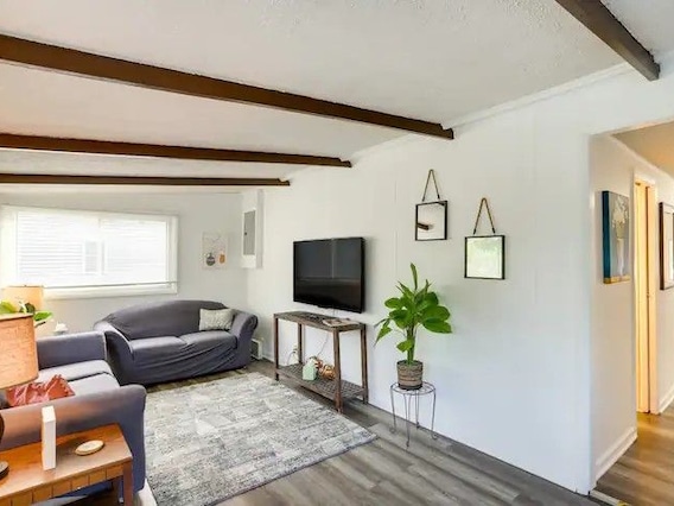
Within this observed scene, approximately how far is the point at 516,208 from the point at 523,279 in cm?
48

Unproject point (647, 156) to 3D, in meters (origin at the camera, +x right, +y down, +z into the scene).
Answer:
(2.58, -0.80, 3.38)

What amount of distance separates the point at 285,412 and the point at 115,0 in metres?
3.27

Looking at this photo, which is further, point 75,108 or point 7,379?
point 75,108

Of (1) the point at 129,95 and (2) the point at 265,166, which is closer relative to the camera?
(1) the point at 129,95

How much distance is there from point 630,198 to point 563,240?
1065 millimetres

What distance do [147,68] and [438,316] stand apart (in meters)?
2.35

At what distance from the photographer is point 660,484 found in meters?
2.57

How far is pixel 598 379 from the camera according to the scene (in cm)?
257

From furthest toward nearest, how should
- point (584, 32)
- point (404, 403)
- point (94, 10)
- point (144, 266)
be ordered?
1. point (144, 266)
2. point (404, 403)
3. point (584, 32)
4. point (94, 10)

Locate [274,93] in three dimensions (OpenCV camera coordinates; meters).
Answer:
(-0.35, -0.89, 2.35)

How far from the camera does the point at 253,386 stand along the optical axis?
454cm

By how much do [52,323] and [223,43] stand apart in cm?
423

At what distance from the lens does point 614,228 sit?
2.74m

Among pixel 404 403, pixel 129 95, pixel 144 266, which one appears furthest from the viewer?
pixel 144 266

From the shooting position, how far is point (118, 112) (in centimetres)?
253

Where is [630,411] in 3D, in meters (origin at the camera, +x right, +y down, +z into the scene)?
(2.23, 1.20, 3.09)

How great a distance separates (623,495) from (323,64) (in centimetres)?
300

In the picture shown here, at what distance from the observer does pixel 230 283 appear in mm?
6341

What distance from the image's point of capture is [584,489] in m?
2.46

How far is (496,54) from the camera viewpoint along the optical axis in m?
2.00

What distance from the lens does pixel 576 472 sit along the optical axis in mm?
2488

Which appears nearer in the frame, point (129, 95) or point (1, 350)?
point (1, 350)
